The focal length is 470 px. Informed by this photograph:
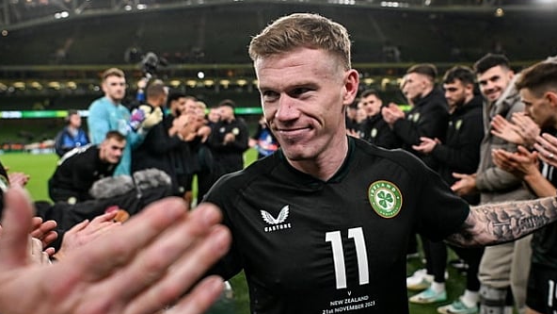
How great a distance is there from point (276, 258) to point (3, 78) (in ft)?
118

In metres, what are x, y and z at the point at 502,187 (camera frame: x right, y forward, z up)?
(1.60, 3.31, -0.21)

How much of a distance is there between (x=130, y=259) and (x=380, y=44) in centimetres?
3253

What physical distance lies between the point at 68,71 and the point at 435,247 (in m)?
32.9

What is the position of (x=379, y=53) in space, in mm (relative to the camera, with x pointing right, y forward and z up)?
(6660, 31135, 6794)

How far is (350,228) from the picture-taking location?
1706mm

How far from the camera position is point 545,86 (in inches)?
103

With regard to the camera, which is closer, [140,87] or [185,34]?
[140,87]

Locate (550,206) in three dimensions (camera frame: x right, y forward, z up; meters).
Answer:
(1.19, 2.03, -0.22)

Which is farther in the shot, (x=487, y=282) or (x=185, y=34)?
(x=185, y=34)

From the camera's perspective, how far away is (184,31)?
3271cm

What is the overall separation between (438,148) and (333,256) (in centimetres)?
298

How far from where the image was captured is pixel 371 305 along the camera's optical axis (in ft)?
5.43

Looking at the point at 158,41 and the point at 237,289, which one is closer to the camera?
the point at 237,289

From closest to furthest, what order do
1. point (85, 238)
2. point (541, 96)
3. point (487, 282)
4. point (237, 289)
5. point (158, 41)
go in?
point (85, 238) < point (541, 96) < point (487, 282) < point (237, 289) < point (158, 41)

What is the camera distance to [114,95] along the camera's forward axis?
17.6 feet

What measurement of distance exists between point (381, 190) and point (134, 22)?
3396cm

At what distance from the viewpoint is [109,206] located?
12.2ft

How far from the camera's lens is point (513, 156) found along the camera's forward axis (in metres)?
2.42

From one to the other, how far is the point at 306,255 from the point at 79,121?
37.6 feet

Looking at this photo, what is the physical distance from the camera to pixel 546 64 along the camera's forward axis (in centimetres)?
266

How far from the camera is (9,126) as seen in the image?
33.5 meters

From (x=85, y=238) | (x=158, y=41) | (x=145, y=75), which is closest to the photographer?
(x=85, y=238)
